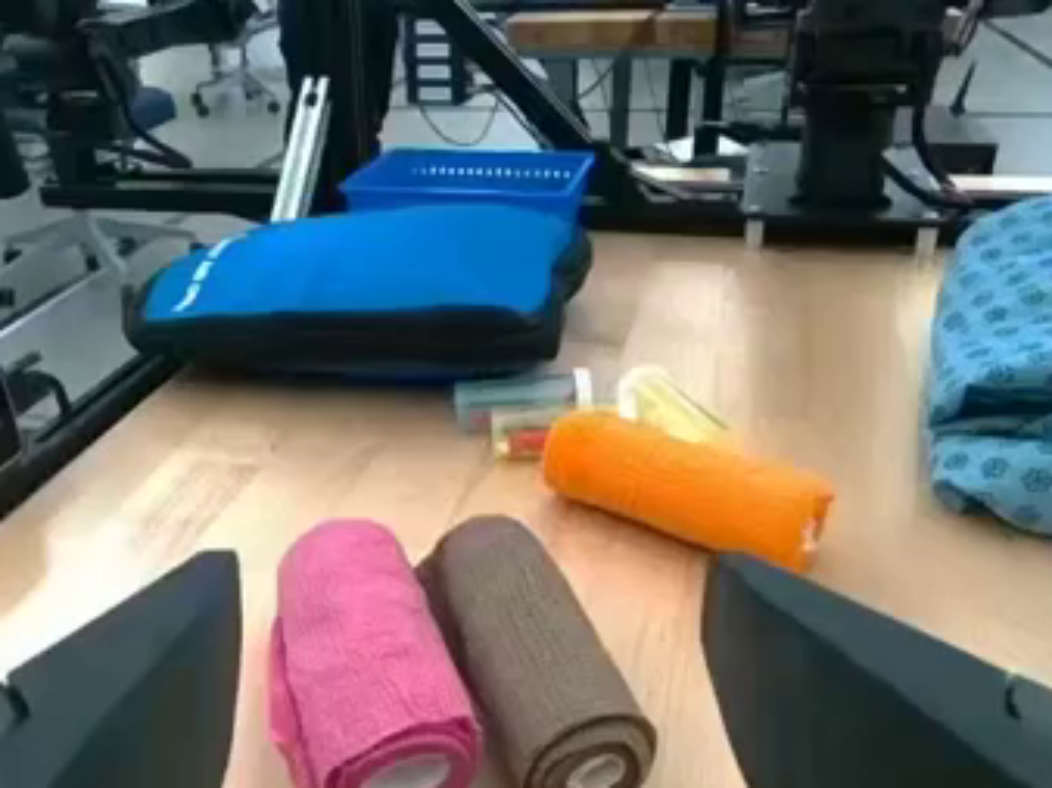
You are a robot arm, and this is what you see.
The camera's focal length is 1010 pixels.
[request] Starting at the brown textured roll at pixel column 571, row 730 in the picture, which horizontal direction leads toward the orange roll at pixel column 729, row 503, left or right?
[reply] right
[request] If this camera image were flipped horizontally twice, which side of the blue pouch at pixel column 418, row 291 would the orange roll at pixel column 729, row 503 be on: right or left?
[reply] right
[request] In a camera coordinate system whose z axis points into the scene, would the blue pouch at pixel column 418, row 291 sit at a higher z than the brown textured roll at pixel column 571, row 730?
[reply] yes
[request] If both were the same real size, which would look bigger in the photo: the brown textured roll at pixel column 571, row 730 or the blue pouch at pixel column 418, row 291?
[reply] the brown textured roll
